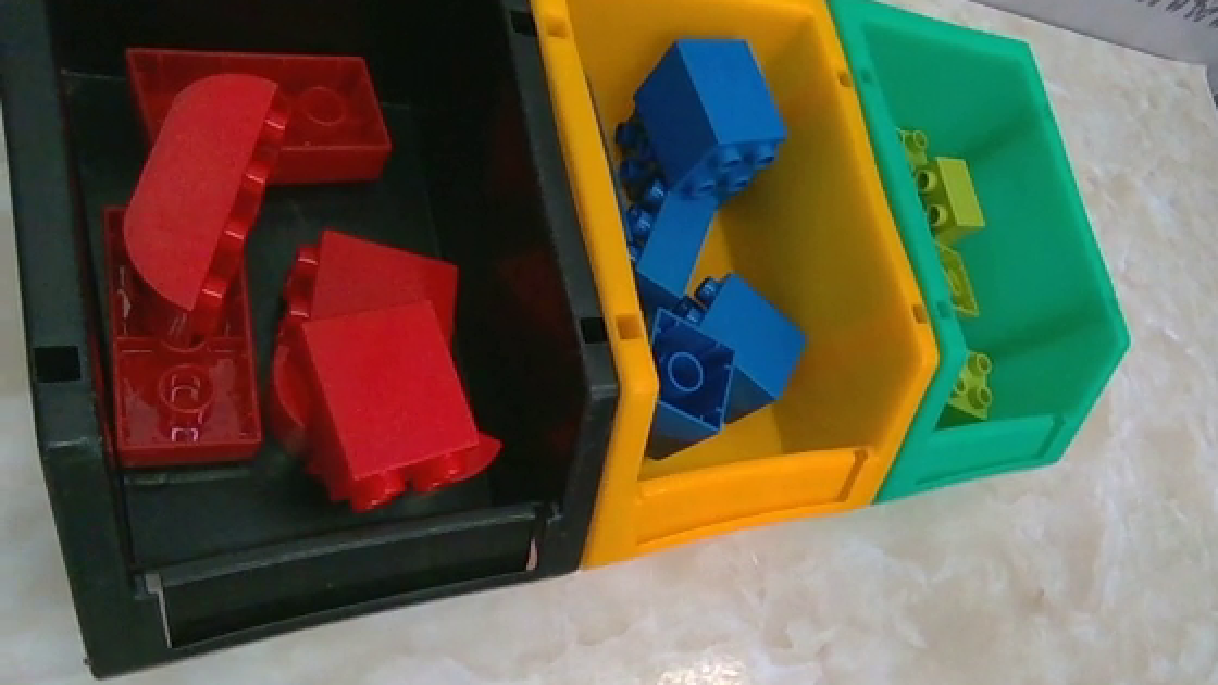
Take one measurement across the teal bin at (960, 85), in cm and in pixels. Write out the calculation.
True span ≈ 18.1 cm
Opposite edges: (964, 29), (1009, 468)
Span in pixels = sqrt((1009 - 964)^2 + (468 - 29)^2) = 441 px
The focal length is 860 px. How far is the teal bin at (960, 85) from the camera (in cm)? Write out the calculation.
Distance from the camera = focal length * true span / span in pixels = 860 * 18.1 / 441 = 35.3 cm
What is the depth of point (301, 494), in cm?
24.3
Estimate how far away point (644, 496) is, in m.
0.250
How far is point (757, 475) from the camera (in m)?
0.275
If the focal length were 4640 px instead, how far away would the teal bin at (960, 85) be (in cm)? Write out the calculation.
Distance from the camera = focal length * true span / span in pixels = 4640 * 18.1 / 441 = 190.4 cm
